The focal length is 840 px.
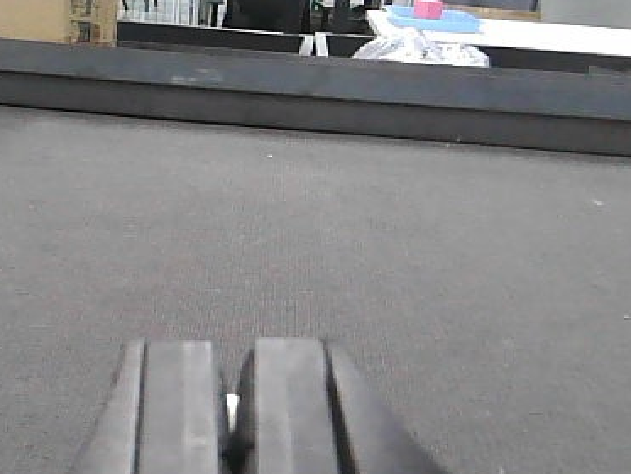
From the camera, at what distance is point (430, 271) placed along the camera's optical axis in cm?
59.4

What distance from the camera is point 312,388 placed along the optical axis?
102 millimetres

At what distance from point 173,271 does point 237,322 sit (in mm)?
78

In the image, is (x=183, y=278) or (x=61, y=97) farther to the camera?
(x=61, y=97)

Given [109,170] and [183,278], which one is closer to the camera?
[183,278]

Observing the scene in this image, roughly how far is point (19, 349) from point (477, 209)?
1.375 feet

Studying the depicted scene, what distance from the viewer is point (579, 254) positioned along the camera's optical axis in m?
0.653

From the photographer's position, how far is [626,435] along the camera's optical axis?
0.436m

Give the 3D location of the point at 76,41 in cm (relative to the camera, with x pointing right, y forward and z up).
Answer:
(-28.2, 96.0, 23.2)

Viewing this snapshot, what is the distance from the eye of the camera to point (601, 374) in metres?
0.489

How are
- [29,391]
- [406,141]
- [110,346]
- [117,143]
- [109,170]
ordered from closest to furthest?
1. [29,391]
2. [110,346]
3. [109,170]
4. [117,143]
5. [406,141]

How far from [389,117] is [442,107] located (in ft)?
0.186

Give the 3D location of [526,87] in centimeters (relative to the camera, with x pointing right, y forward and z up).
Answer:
(22.4, 91.6, 16.1)

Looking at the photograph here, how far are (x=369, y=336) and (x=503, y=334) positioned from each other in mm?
82

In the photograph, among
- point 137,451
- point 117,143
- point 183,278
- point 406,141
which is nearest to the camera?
point 137,451

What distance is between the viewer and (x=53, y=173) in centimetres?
71.6

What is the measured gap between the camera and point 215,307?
1.683 ft

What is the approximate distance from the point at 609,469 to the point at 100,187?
45.0 centimetres

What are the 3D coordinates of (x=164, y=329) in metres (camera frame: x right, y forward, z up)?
(-0.087, 0.481, -0.053)

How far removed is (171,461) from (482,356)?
1.383ft

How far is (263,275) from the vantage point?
0.564m

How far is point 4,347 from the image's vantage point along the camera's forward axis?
17.44 inches
